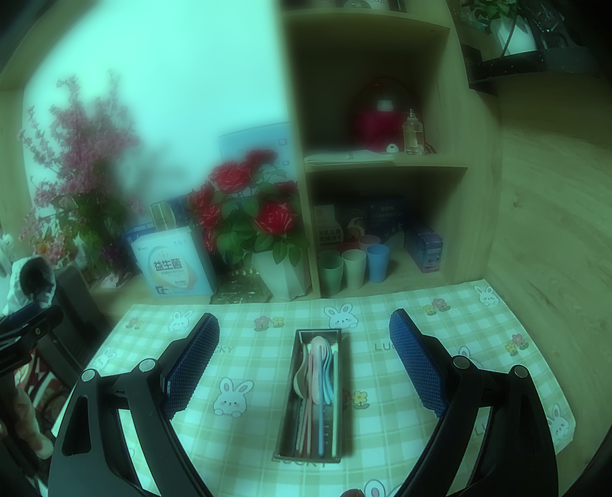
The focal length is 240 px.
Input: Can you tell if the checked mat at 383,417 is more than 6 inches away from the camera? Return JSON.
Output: {"result": true}
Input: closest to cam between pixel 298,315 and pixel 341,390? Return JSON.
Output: {"result": "pixel 341,390"}
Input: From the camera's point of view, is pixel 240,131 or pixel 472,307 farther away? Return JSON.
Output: {"result": "pixel 240,131"}
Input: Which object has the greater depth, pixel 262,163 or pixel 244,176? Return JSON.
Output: {"result": "pixel 262,163"}
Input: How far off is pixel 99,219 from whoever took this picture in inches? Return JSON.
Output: {"result_in": 32.0}
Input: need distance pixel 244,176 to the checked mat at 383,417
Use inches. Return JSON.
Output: {"result_in": 20.6}
